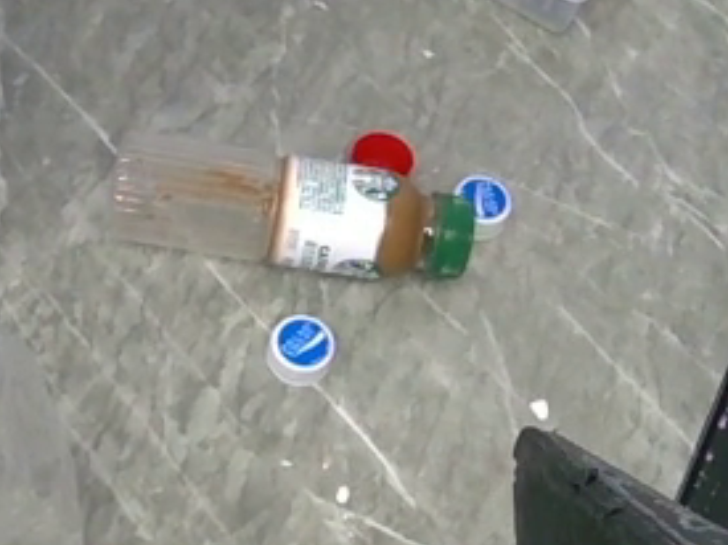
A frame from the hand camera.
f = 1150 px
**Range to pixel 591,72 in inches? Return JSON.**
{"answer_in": 26.5}

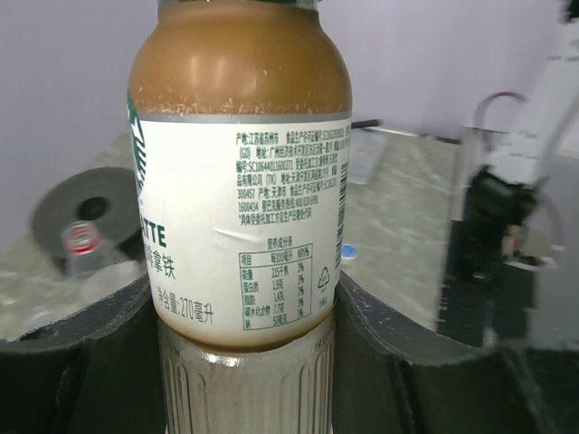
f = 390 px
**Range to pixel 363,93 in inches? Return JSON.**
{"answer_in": 33.7}

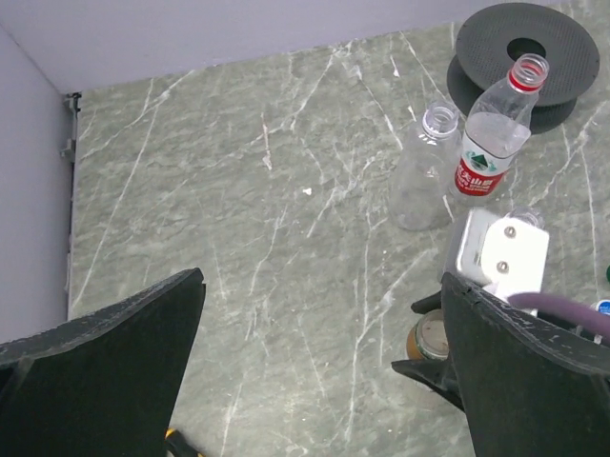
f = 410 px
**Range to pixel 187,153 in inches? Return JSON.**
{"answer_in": 24.4}

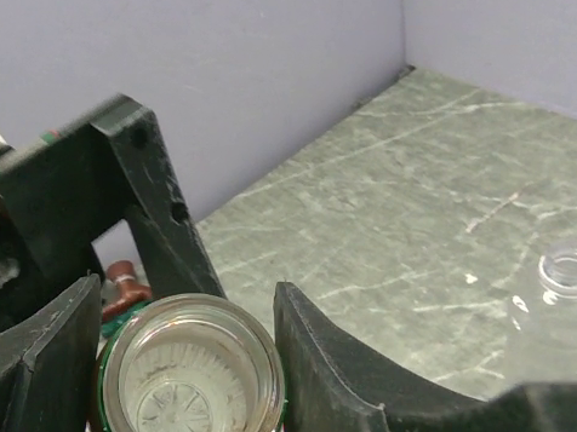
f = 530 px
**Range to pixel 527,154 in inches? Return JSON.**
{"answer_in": 27.1}

